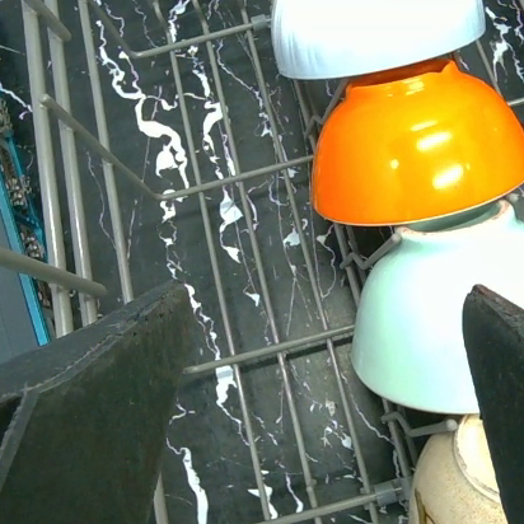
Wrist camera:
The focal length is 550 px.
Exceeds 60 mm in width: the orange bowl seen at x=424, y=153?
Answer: Yes.
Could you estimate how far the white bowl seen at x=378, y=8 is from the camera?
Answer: Its depth is about 256 mm.
